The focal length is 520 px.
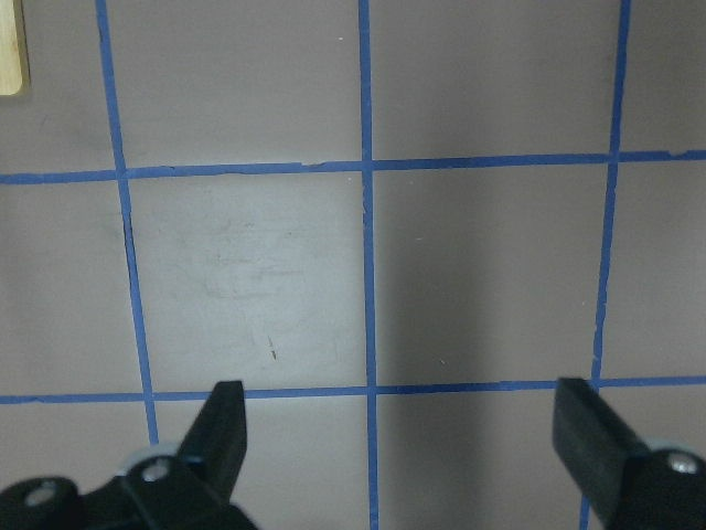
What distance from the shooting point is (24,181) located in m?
0.499

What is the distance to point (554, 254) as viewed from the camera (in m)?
0.518

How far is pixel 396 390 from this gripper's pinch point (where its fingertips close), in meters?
0.404

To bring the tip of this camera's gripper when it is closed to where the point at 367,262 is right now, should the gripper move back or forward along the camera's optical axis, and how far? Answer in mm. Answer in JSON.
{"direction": "forward", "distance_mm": 360}

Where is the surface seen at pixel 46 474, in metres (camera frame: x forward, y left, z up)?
(0.570, 0.350, -0.235)

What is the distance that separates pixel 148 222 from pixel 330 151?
0.193 m

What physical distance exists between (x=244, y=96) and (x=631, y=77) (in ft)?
1.186

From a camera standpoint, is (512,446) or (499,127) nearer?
(499,127)

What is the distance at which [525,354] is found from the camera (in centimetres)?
54.2

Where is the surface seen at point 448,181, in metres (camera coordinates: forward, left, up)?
(0.501, -0.084, 0.079)

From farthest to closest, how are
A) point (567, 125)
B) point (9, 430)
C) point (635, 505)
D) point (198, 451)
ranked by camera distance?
point (9, 430) → point (567, 125) → point (198, 451) → point (635, 505)

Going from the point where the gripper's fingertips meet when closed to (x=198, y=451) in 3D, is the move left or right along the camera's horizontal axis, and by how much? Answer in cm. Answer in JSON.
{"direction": "left", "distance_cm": 4.6}

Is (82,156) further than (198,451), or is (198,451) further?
(82,156)

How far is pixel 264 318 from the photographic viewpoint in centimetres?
53.2

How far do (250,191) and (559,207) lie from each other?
0.303 meters

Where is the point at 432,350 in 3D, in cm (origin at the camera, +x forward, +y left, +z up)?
(54.1, -7.4, -9.2)

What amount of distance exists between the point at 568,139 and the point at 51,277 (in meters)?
0.529

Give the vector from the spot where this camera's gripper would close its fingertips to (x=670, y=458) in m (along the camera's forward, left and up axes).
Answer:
(-0.059, -0.049, 0.000)

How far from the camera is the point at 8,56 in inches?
18.37

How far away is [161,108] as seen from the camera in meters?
0.484

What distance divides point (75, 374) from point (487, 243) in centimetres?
45.0

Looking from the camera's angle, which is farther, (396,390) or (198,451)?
(396,390)

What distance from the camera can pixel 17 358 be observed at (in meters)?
0.540

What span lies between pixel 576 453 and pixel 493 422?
0.457 m

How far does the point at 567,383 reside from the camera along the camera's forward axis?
0.137m

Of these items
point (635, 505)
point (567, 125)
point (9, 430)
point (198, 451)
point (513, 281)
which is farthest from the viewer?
point (9, 430)

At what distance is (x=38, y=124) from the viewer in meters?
0.487
